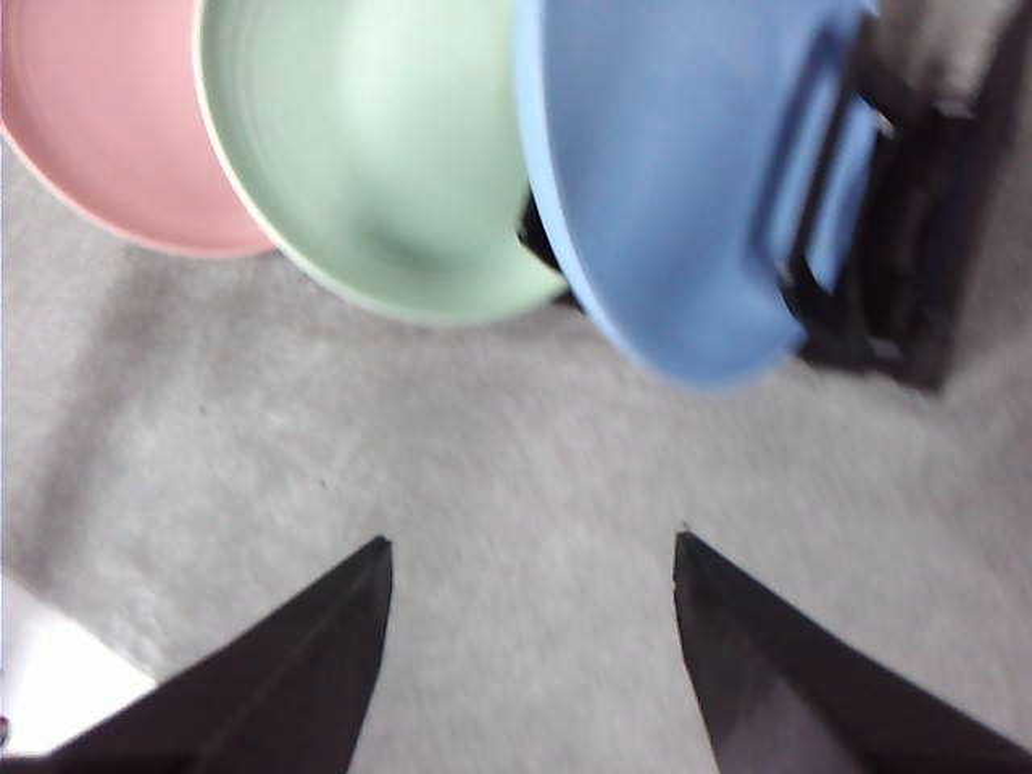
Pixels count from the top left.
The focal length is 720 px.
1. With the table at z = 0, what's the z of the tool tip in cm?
20.4 centimeters
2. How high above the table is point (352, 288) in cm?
9.7 centimeters
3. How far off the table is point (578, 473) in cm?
0.0 centimeters
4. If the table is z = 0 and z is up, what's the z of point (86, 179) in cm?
9.9 centimeters
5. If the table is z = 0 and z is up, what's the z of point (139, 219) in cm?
8.2 centimeters
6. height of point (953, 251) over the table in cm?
2.8 centimeters
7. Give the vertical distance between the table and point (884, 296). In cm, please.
1.8 centimeters
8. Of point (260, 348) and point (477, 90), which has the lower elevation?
Point (260, 348)
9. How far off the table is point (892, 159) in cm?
2.2 centimeters
